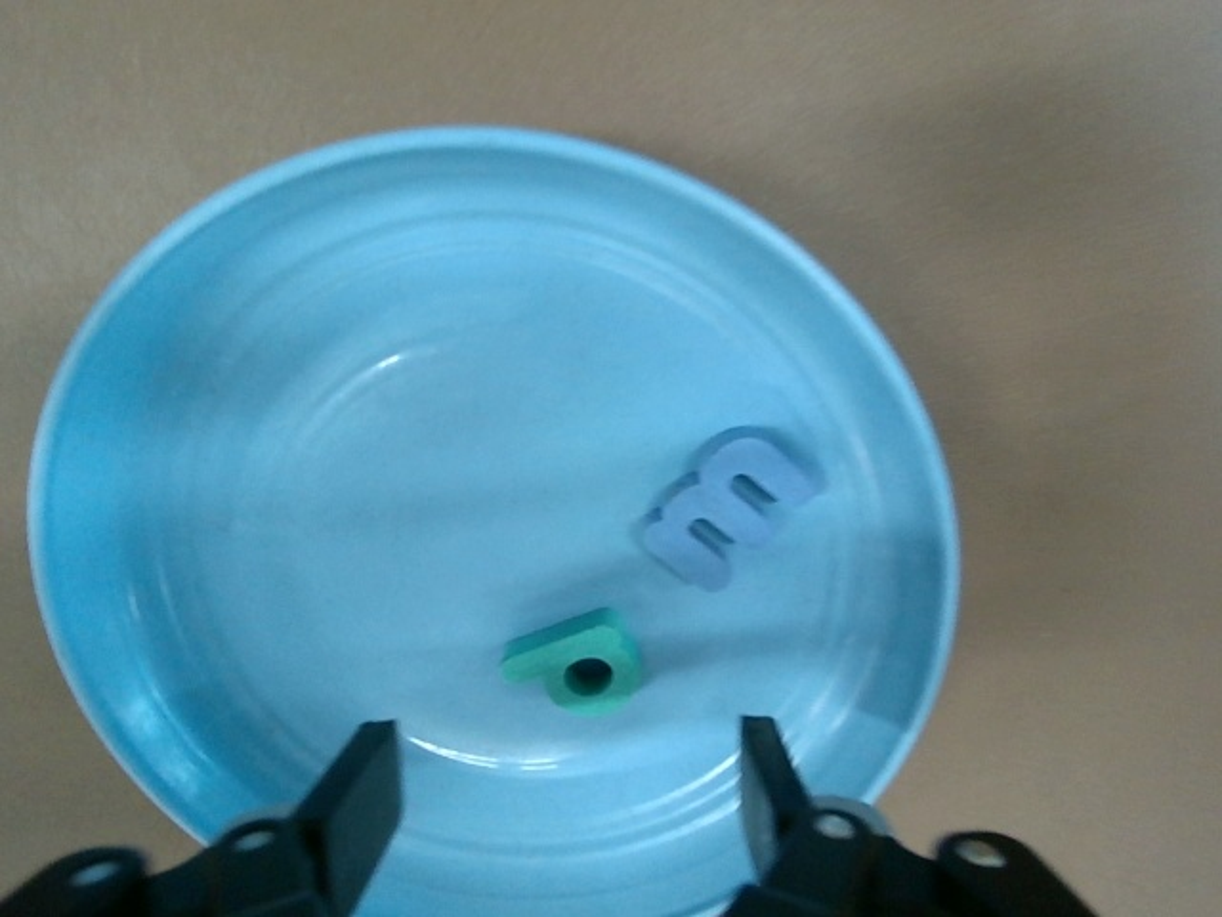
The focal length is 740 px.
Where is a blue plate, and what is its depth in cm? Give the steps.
Pixel: (230, 344)
Endpoints: (29, 522), (955, 522)
Size in pixels = 955 - 29 = 926 px
Physical size ~ 19.1 cm
Distance = focal length * physical size / size in pixels = 740 * 19.1 / 926 = 15.3 cm
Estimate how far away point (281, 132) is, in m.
0.152
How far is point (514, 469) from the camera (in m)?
0.171
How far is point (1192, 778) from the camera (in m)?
0.201
